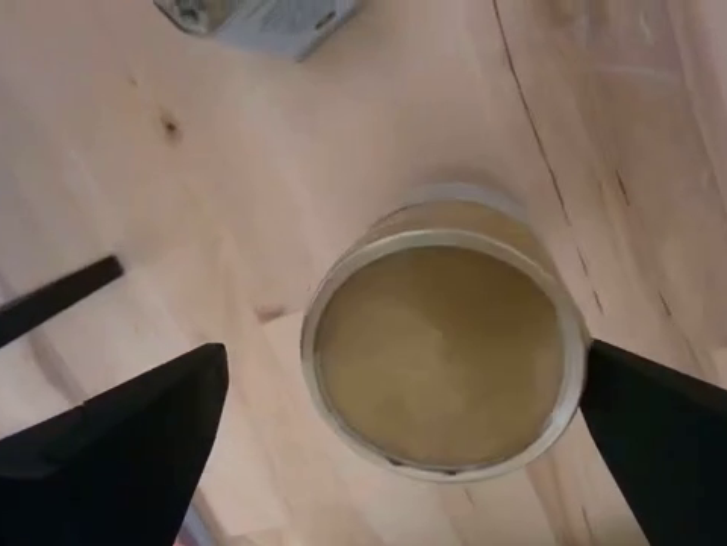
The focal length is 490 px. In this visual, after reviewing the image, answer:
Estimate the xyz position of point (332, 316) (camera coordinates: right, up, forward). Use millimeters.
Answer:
(-6, -9, 101)

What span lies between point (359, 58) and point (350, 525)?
0.231m

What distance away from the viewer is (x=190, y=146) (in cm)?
21.7

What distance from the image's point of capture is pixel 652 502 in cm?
8.2

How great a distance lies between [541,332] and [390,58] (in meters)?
0.136

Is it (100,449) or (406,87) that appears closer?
(100,449)

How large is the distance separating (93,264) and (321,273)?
0.109m

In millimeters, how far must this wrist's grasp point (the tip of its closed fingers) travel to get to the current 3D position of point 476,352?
18

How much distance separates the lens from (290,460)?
25.8 centimetres

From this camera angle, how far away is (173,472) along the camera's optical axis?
8.0 cm

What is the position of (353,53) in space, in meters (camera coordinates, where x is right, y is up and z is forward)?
(-0.004, 0.085, 0.192)

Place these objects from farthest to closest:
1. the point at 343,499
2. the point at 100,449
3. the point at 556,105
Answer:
the point at 343,499 → the point at 556,105 → the point at 100,449

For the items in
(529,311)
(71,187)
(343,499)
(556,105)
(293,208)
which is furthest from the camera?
(343,499)

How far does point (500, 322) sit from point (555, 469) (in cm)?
16.7

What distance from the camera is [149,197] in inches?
9.03

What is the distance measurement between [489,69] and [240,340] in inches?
6.49

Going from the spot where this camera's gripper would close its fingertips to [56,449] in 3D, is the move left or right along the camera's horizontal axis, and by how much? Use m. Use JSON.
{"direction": "left", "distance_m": 0.047}

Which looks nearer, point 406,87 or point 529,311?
point 529,311

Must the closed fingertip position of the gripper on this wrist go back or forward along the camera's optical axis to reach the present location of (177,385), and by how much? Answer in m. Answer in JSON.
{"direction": "back", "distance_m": 0.028}

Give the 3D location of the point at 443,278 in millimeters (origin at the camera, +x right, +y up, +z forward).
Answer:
(16, -1, 96)

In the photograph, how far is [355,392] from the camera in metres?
0.104

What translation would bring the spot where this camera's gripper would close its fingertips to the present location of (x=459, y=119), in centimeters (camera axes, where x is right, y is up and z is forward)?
(2.7, 8.0, 8.1)

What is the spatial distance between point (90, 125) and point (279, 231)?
0.101 meters

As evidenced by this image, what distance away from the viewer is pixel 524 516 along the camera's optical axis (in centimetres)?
23.7

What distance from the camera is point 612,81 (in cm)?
17.6

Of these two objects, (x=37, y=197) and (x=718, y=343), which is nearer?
(x=718, y=343)

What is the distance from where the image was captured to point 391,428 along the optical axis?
10.4cm
